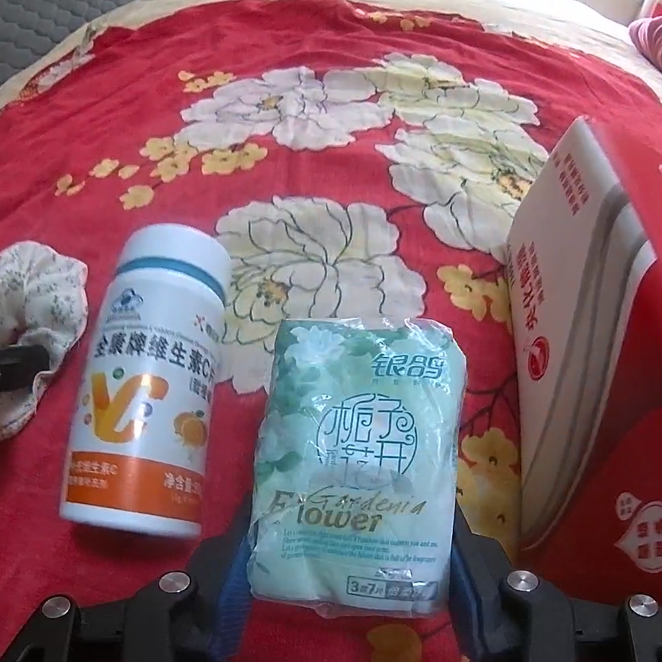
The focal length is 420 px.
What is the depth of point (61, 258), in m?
0.164
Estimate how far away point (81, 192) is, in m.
0.203
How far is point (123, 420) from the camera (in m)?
0.108
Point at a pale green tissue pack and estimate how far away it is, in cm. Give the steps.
Position in the image: (359, 432)
Edge pixels: (256, 456), (455, 473)
Apparent size = sqrt((455 - 256)^2 + (473 - 456)^2) = 200 px
True size: about 4.9 cm
Distance = focal length * true size / apparent size = 420 * 4.9 / 200 = 10.3 cm
